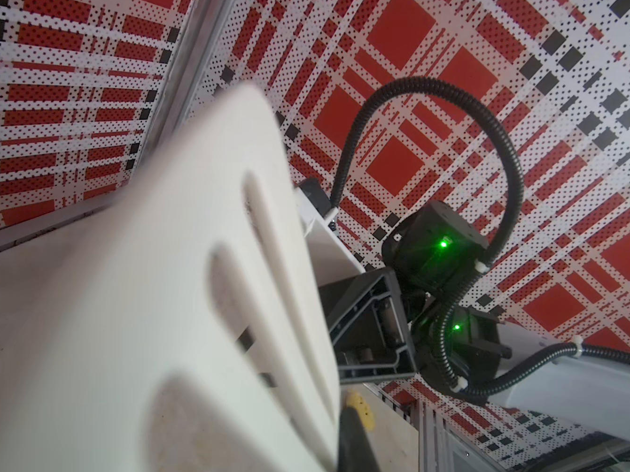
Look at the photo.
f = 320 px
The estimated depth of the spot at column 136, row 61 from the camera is 18.7 inches.
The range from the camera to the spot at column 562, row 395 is 9.9 inches.
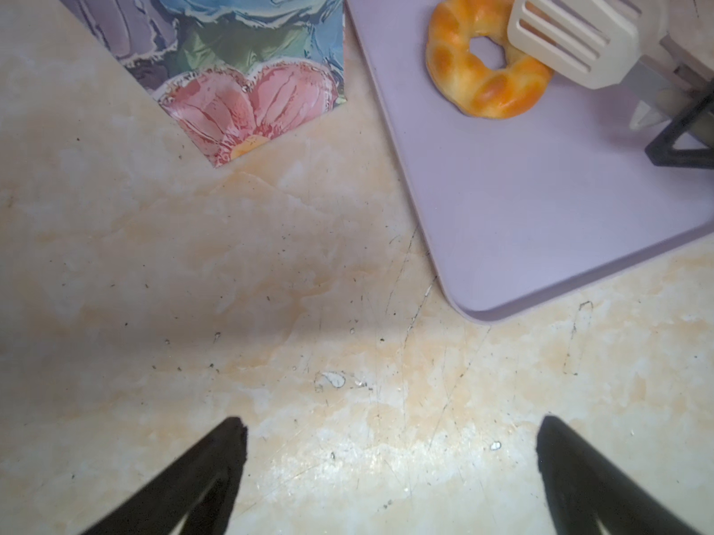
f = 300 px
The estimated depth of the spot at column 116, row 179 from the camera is 9.0 inches.
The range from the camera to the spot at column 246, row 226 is 8.9 inches.
